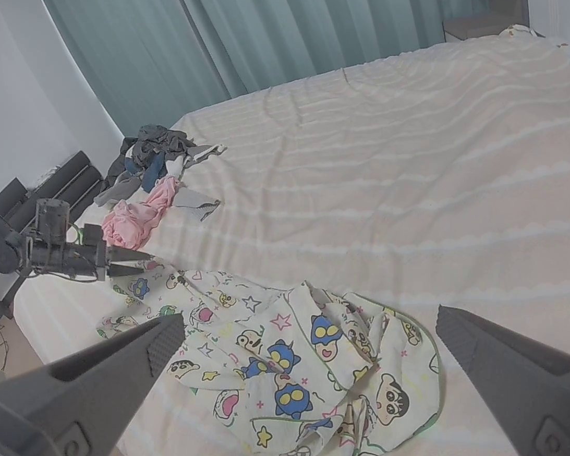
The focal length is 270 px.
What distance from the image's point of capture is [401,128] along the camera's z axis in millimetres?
572

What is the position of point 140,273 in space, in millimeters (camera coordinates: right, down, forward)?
(-295, 99, 526)

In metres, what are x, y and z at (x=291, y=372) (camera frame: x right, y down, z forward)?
(0.006, 0.167, 0.300)

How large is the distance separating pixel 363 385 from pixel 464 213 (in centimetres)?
26.5

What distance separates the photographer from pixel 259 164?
0.742 meters

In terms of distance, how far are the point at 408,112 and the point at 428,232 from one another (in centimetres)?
39.3

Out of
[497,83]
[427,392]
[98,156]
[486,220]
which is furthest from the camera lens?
[98,156]

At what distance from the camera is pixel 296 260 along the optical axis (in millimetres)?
457

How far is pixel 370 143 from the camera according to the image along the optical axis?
1.937 ft

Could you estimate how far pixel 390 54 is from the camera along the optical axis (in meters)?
1.217

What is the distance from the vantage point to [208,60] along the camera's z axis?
156.5cm

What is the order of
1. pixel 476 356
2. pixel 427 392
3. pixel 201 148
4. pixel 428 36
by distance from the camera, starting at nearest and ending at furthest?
pixel 476 356
pixel 427 392
pixel 201 148
pixel 428 36

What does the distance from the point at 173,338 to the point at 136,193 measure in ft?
3.479

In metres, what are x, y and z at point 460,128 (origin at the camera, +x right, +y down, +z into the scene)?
(0.347, -0.187, 0.442)

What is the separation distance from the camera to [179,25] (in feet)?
4.636

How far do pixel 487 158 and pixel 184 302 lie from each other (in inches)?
21.55

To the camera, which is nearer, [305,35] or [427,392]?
[427,392]

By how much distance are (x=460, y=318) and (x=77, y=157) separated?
9.898 feet

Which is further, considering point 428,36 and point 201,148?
point 428,36

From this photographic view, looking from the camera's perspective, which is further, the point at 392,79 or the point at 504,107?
the point at 392,79

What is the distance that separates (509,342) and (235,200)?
24.56 inches

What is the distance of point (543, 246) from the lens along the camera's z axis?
0.246 meters

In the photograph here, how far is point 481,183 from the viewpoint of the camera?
1.104ft
